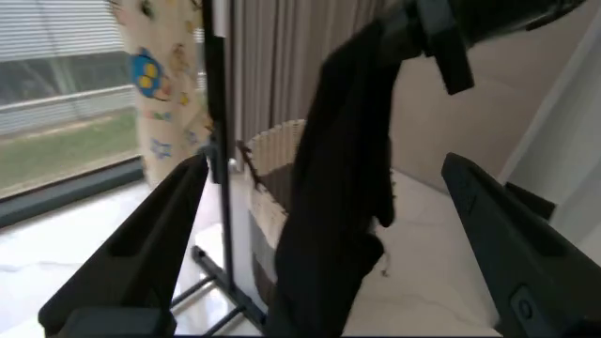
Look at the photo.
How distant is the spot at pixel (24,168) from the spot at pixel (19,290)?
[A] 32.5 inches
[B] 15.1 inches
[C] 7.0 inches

[B]

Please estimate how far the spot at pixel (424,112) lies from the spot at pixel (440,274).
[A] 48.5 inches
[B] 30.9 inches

[B]

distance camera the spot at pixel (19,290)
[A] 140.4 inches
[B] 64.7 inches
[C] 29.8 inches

[C]

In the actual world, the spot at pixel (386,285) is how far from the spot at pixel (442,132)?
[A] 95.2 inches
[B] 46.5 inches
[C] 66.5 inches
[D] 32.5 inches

[D]

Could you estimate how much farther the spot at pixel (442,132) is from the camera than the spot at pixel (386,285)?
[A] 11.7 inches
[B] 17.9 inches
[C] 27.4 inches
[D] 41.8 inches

[B]

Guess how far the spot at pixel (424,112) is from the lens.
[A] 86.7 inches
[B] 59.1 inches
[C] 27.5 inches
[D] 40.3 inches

[B]

